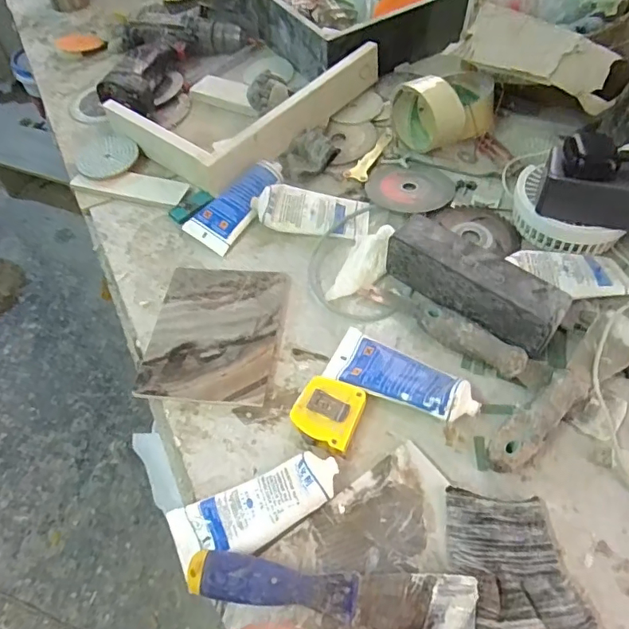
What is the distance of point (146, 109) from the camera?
69.3 centimetres

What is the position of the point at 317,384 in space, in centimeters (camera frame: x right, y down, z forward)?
(0.2, 6.0, 44.9)

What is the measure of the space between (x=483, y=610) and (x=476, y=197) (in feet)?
1.377

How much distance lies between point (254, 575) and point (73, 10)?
1005 mm

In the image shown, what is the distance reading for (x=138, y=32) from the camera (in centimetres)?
77.3

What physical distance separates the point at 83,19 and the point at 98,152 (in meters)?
0.399

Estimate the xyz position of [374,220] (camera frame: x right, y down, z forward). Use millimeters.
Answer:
(68, -105, 585)

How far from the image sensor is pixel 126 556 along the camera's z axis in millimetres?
1348

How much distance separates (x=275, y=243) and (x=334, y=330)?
131 mm

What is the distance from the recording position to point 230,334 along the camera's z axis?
0.499 meters

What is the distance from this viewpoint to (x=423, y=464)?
1.355 ft

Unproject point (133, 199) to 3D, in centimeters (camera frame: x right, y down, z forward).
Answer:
(-22.0, -14.0, 63.2)

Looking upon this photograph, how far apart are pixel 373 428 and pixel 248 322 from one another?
0.520ft

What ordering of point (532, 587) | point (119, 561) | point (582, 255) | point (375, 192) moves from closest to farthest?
point (532, 587)
point (582, 255)
point (375, 192)
point (119, 561)

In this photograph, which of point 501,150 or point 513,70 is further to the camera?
point 501,150

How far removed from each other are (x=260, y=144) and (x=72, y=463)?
1253 millimetres

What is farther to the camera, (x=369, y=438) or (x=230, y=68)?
(x=230, y=68)

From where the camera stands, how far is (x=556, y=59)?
55.3 centimetres

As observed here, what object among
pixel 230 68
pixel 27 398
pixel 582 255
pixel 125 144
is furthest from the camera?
pixel 27 398

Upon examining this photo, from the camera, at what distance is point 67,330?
1754 millimetres

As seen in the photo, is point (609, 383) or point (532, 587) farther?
point (609, 383)

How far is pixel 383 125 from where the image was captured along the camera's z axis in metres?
0.683

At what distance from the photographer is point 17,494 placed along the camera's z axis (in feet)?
4.795
